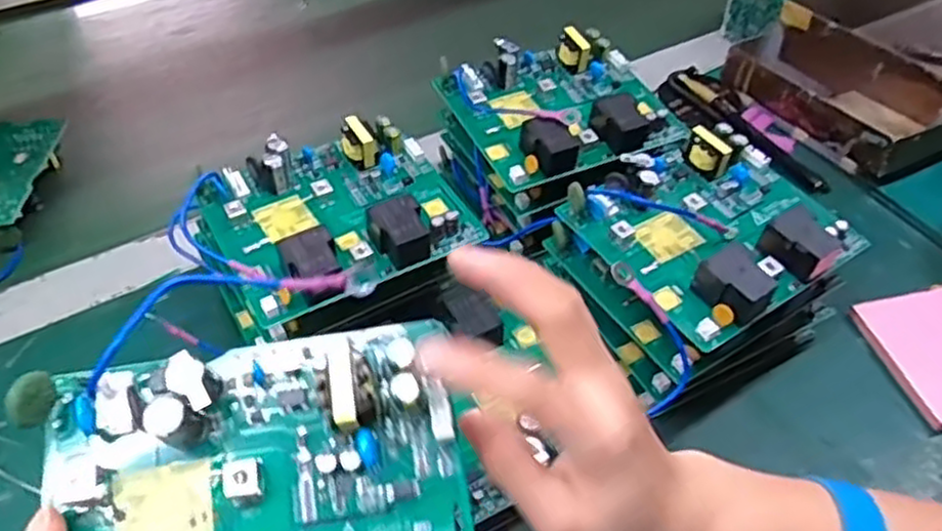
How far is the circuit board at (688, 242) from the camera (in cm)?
39.2
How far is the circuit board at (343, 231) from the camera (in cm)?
40.6
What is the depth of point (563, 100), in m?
0.457
